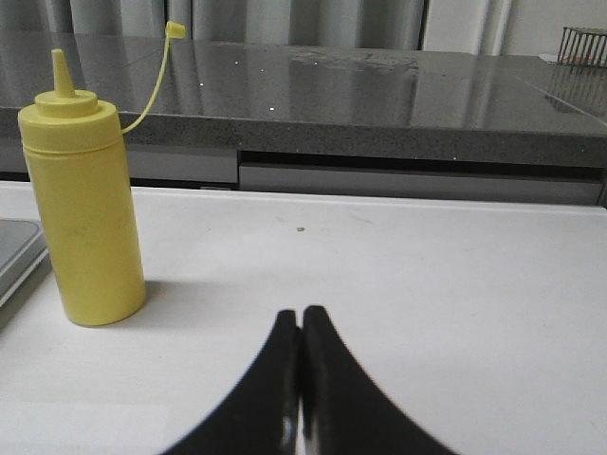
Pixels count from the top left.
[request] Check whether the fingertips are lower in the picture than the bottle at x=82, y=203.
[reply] yes
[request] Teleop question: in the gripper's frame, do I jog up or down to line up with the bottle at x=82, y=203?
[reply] down
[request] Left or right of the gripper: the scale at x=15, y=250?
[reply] left
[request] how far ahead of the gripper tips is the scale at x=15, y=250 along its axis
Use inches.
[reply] 9.9 in
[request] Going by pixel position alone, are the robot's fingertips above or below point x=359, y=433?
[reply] above
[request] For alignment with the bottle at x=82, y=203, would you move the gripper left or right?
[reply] left
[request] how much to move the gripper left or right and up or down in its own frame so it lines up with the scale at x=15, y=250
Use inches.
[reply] 9.4 in to the left / 3.6 in down
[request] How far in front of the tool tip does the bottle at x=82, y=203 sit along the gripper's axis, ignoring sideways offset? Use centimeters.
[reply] 19.3 cm
